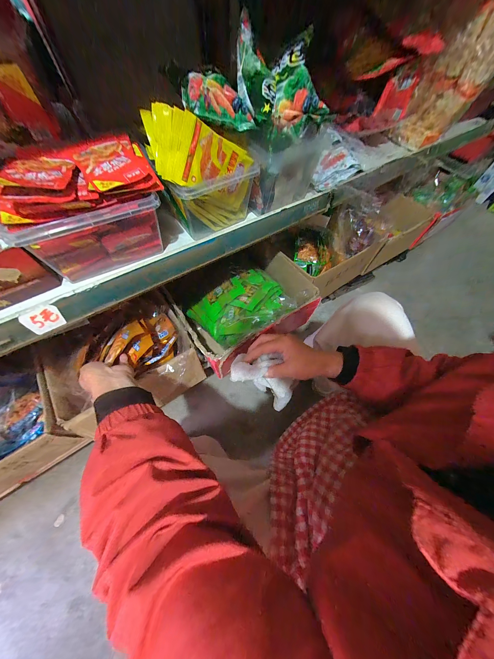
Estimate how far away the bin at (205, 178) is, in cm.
35.9
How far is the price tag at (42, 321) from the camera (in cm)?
30.4
